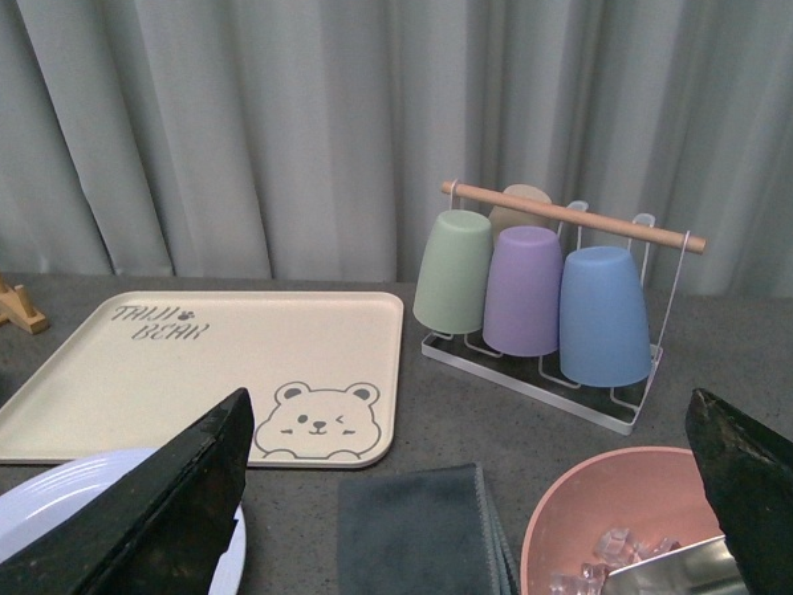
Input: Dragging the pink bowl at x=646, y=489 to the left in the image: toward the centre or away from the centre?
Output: toward the centre
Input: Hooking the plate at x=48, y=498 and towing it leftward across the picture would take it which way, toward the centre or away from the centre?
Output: away from the centre
